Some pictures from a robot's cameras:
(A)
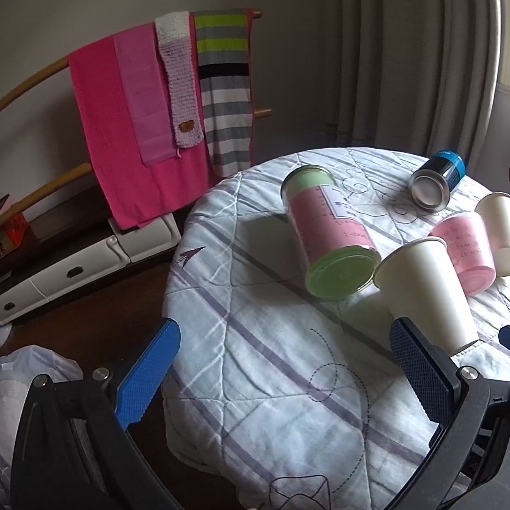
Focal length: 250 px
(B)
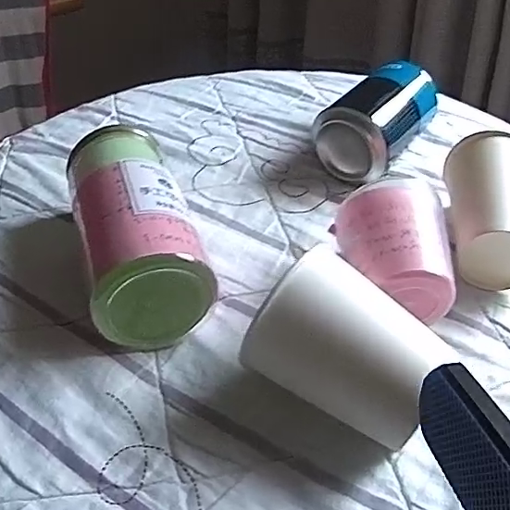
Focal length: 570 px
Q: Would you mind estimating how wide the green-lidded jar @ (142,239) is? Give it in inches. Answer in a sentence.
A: Side to side, the width of the green-lidded jar @ (142,239) is about 2.3 in.
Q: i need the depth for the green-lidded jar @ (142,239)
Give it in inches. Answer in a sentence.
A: From where the picture was taken, the green-lidded jar @ (142,239) is about 10.9 in away.
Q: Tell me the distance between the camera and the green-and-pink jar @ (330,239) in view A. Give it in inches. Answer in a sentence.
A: The green-and-pink jar @ (330,239) in view A has a depth from the camera of 7.4 in.
